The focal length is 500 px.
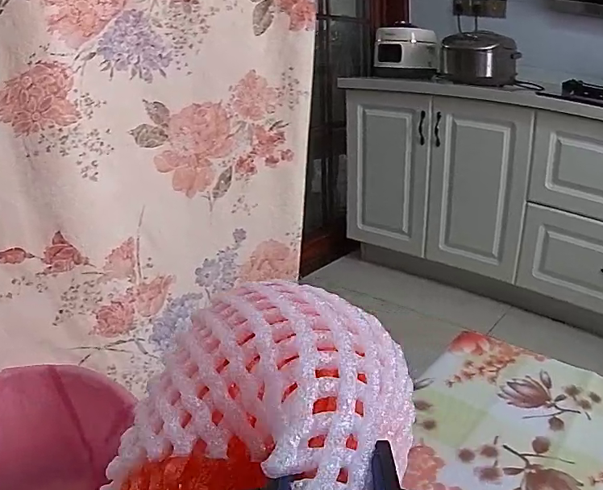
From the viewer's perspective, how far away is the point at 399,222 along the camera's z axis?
197.2 centimetres

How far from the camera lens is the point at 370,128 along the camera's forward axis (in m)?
1.922

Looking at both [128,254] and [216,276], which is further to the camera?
[216,276]

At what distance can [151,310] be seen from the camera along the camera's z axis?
55.3 cm

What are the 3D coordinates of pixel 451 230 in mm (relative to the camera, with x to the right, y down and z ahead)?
(560, -64, 1824)

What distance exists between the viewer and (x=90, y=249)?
1.547 ft

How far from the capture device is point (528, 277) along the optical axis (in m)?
1.652

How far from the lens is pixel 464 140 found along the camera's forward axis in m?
1.673

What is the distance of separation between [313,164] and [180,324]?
1718mm

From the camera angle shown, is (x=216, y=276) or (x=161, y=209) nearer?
(x=161, y=209)

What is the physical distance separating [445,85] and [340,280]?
88.3cm

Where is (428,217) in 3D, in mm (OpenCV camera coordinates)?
(483, -115, 1870)

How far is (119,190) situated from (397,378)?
44.1cm

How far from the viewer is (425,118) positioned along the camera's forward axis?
1.748 m

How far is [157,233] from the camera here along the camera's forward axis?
0.546 meters

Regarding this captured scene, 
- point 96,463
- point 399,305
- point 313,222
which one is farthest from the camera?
point 313,222

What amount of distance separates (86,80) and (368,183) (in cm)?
165.5

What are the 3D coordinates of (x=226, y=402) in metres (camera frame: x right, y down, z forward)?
(-0.018, 0.036, 0.111)

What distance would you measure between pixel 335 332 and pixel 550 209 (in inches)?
64.36

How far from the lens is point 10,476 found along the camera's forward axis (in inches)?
14.08

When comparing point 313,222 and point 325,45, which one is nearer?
point 325,45

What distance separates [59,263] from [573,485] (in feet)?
1.644

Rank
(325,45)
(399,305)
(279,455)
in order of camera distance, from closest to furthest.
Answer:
(279,455) → (399,305) → (325,45)
